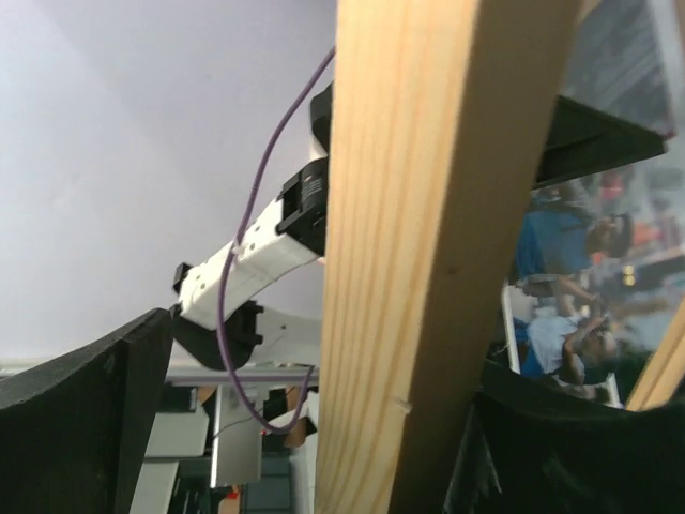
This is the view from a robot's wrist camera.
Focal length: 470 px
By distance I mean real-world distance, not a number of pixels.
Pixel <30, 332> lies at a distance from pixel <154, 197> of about 43.1 cm.
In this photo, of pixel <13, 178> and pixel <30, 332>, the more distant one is pixel <30, 332>.
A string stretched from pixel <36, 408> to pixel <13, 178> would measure 95.2 cm.
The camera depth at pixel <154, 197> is 85.7 cm.
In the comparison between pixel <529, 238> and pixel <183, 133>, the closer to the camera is pixel <529, 238>.
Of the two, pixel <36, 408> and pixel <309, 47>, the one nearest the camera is pixel <36, 408>.
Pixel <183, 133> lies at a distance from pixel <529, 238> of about 59.9 cm.
